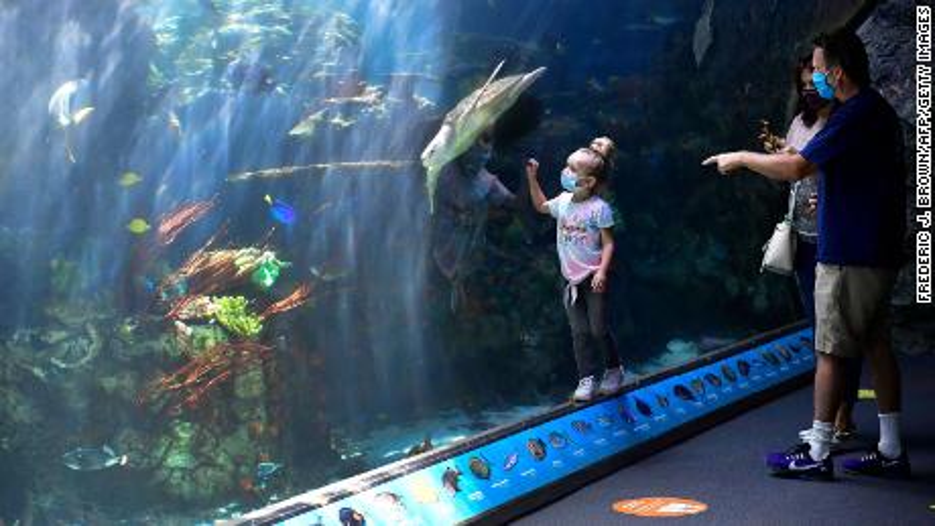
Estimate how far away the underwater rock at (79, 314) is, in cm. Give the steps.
Endpoints: (46, 314), (114, 312)
Real size ≈ 22.6 cm
Size in the image = √((114 - 46)² + (314 - 312)²) = 68 px
Focal length ≈ 1010 px
Distance = focal length × real size / size in the image = 1010 × 22.6 / 68 = 335.7 cm
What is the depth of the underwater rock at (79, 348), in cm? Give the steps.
Endpoints: (51, 363), (97, 328)
Real size ≈ 19.4 cm
Size in the image = √((97 - 51)² + (363 - 328)²) = 58 px
Distance = focal length × real size / size in the image = 1010 × 19.4 / 58 = 337.8 cm
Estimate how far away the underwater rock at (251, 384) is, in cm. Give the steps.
Endpoints: (252, 366), (252, 398)
Real size ≈ 12.6 cm
Size in the image = 398 - 366 = 32 px
Distance = focal length × real size / size in the image = 1010 × 12.6 / 32 = 397.7 cm
